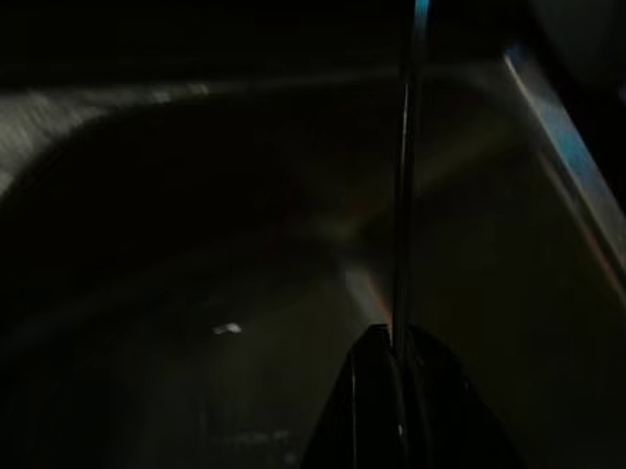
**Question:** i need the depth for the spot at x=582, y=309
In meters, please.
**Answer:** Roughly 0.356 m

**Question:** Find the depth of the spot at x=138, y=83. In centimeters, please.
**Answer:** Roughly 15.9 cm

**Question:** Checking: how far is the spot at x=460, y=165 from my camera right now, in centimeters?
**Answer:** Roughly 35.6 cm

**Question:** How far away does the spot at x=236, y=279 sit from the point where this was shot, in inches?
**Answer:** Roughly 15.3 in

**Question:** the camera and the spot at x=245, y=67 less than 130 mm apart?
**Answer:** No

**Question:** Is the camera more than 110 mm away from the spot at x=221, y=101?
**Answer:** Yes

